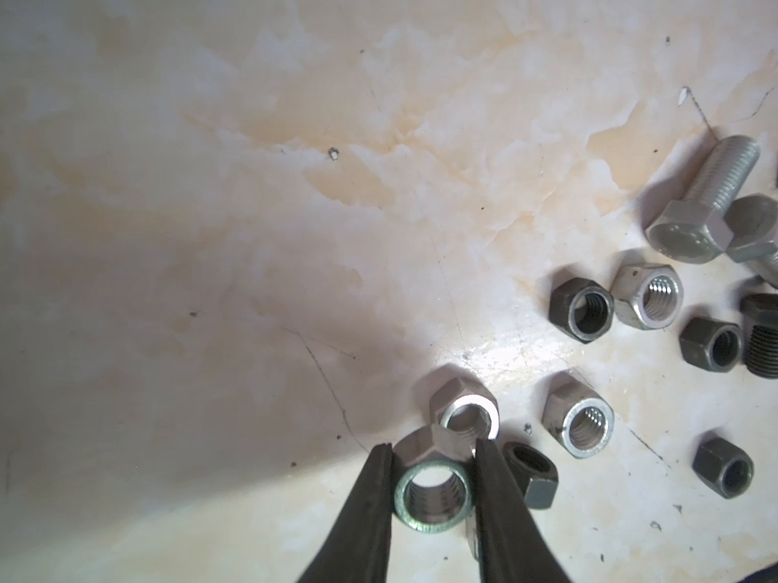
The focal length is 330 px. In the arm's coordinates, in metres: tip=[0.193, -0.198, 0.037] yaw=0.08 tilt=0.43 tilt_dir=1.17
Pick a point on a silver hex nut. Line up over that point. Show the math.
Silver hex nut: at (433, 497)
Going straight down, the gripper lands at: (426, 466)
Error right in the picture ≈ 0.002 m
Error up in the picture ≈ -0.011 m
Picture right, in the arm's axes = (cos(yaw), sin(yaw)) = (cos(0.08), sin(0.08)) = (0.997, 0.080)
Picture up, in the arm's axes = (-sin(yaw), cos(yaw)) = (-0.080, 0.997)
Move = error right × picture right + error up × picture up = 0.002 × (0.997, 0.080) + (-0.011) × (-0.080, 0.997) = (0.003, -0.011) m
Target = tip + move = (0.193, -0.198) + (0.003, -0.011) = (0.196, -0.209) m
Distance to move = √(0.003² + (-0.011)²) = 0.011 m
Lined up before moving (within 0.02 m)? 0.011 < 0.02, so yes
